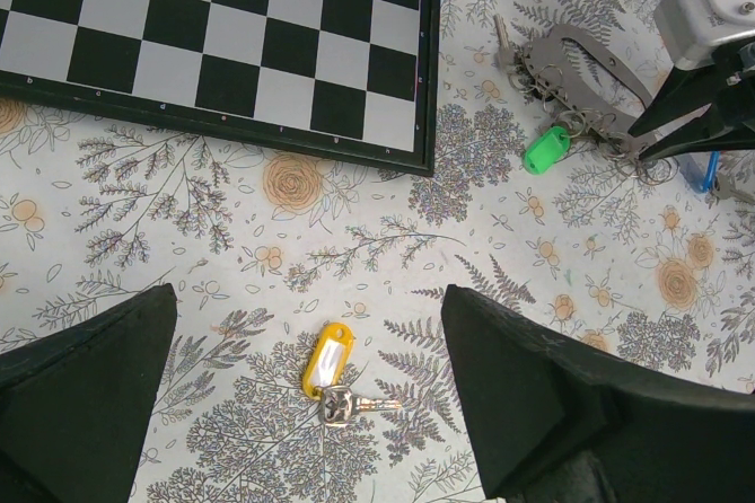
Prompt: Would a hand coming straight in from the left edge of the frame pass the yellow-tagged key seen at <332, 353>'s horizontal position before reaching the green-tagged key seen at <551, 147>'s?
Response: yes

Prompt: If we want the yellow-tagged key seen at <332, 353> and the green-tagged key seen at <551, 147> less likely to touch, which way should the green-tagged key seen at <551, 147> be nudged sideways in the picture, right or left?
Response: right

